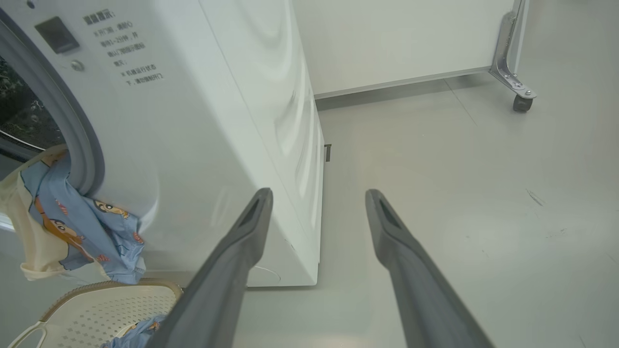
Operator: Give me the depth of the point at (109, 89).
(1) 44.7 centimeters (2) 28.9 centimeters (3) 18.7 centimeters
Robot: 3
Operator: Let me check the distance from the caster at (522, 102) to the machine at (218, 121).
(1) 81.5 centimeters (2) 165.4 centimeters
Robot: 1
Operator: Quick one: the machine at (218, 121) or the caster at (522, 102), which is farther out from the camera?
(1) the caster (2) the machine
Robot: 1
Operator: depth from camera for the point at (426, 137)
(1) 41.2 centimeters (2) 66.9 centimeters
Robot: 2
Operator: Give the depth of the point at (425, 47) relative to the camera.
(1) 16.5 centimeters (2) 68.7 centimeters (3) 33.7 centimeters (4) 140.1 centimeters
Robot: 2
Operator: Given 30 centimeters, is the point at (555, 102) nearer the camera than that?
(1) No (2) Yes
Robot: 1
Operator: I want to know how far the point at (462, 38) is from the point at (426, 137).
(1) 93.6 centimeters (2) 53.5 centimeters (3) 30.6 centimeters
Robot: 3
